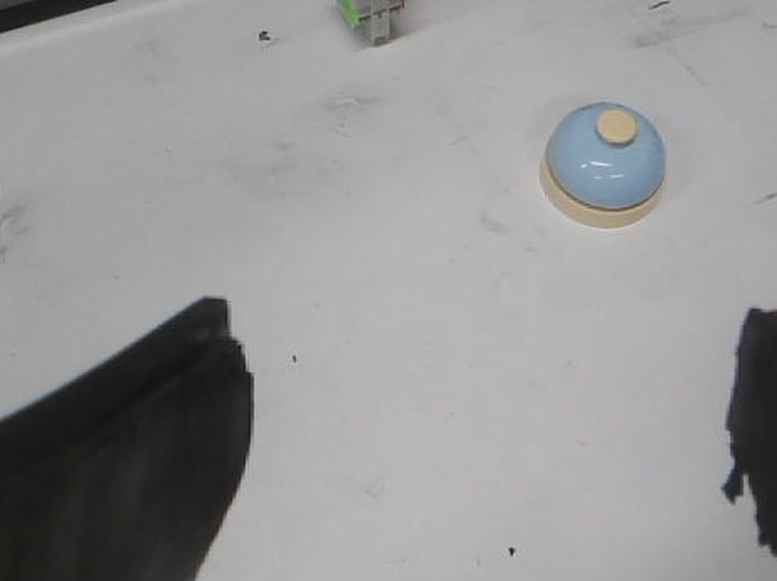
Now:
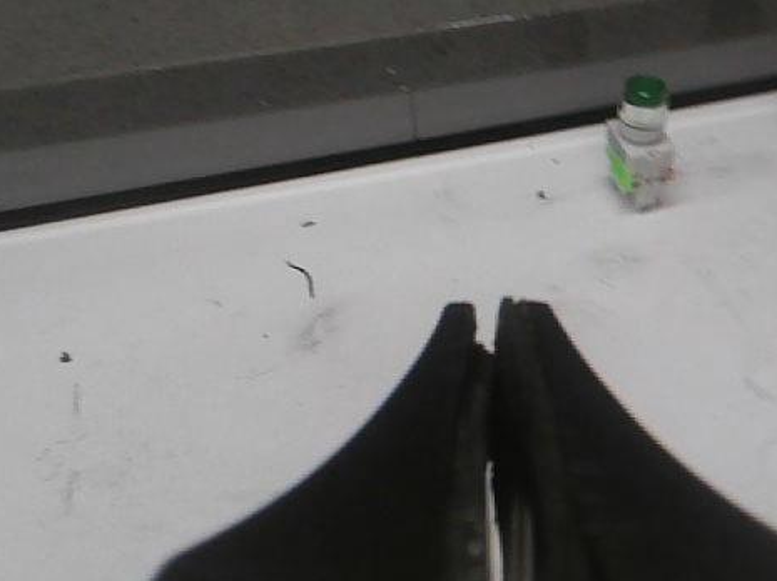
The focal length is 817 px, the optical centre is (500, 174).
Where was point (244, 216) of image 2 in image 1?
out of view
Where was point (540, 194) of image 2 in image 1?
[262, 35]
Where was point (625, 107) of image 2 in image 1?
out of view
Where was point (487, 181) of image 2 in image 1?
[199, 24]
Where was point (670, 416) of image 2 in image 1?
[408, 266]
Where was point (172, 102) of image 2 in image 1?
out of view
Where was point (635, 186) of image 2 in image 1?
[364, 19]
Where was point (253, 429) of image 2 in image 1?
out of view
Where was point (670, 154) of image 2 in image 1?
out of view
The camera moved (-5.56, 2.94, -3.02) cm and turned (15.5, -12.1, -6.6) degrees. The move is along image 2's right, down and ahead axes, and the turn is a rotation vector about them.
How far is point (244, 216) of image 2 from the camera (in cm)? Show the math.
Match in image 1: out of view, so can't triangulate
Depth ≈ 50.5 cm
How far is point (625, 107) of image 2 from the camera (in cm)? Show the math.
Match in image 1: out of view, so can't triangulate
Depth ≈ 46.6 cm
